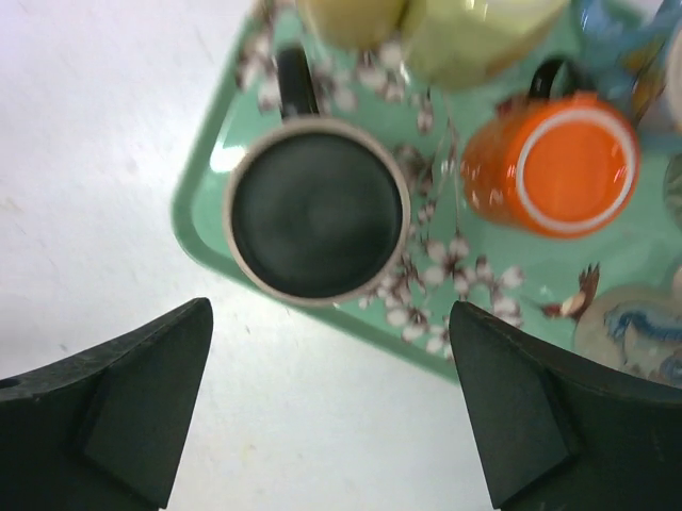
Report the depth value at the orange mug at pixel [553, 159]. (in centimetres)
24.2 centimetres
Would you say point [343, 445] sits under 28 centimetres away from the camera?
no
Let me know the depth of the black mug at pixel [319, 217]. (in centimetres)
22.4 centimetres
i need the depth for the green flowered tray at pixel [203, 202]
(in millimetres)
335 millimetres
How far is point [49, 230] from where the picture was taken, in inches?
13.5 inches
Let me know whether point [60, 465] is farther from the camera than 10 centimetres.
no
